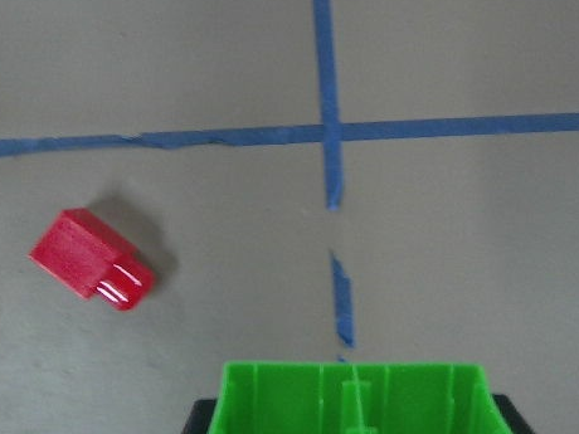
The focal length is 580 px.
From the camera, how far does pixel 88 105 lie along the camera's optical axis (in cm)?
32.6

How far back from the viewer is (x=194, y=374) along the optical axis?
0.331m

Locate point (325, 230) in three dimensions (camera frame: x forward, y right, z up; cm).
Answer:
(32.6, 2.0, -0.8)

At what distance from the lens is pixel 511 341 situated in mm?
325

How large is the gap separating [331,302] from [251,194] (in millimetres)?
76

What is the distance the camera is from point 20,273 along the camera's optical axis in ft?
1.089

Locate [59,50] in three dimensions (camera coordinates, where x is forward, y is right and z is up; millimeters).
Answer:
(325, -127, 92)

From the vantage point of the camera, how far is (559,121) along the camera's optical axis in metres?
0.318

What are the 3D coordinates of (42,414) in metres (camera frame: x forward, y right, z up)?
(0.335, -0.140, -0.112)

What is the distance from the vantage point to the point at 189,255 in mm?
328

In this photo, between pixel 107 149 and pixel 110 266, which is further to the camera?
pixel 107 149

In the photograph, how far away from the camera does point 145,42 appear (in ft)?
1.061

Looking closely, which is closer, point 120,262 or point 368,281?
point 120,262

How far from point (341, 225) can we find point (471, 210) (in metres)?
0.073

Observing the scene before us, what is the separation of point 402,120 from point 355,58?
0.043 meters

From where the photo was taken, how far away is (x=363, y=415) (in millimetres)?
147

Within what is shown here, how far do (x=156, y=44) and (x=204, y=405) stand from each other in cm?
23.1

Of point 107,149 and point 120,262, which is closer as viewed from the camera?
point 120,262

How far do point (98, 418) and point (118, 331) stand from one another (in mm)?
51

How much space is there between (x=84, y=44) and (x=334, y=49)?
13.8 centimetres

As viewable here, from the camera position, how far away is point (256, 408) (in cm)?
15.2
